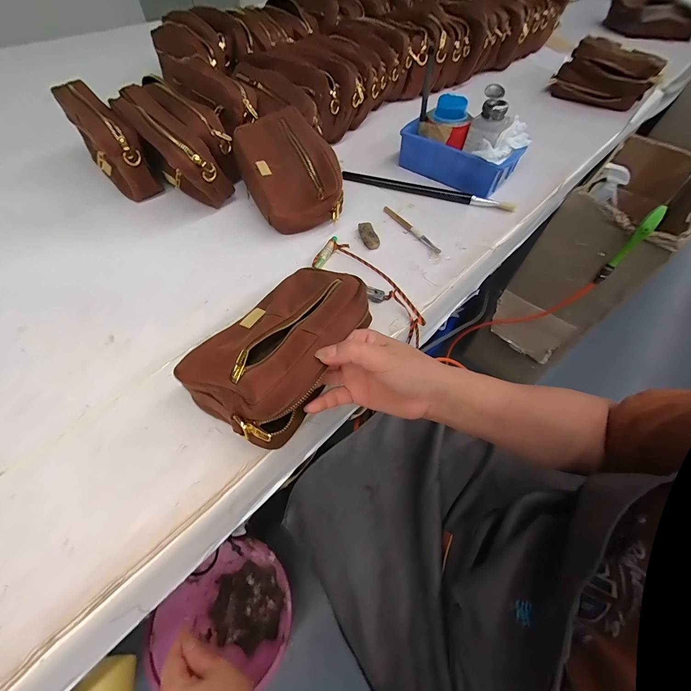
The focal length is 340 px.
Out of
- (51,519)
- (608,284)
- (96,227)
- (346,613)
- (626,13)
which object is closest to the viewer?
(51,519)

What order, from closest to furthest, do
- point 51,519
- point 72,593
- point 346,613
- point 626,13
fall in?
point 72,593 → point 51,519 → point 346,613 → point 626,13

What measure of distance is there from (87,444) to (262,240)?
0.34 m

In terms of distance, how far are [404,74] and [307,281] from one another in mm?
720

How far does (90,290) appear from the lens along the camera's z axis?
0.43m

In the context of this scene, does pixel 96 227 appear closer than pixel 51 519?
No

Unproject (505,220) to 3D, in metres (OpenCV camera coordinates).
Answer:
(0.268, -0.209, 0.566)

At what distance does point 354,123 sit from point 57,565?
85.6cm

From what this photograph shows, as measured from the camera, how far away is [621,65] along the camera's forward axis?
828 millimetres

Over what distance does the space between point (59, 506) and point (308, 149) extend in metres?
0.53

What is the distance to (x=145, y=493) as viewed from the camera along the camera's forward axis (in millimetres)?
298

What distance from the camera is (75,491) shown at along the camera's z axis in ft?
0.96

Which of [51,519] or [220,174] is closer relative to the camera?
[51,519]

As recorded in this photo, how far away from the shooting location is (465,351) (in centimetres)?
118.7

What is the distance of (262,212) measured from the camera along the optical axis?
521mm

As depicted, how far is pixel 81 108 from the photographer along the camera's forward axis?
0.48 metres

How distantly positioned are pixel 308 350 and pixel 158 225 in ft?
1.26

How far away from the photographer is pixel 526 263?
3.080ft

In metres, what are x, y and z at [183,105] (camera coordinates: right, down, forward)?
(-0.240, -0.354, 0.500)

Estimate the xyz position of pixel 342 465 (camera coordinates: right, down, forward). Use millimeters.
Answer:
(-5, 181, 510)

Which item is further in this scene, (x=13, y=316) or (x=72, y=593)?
(x=13, y=316)

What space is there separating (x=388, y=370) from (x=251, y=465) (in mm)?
156

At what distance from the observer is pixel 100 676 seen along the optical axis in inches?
15.59
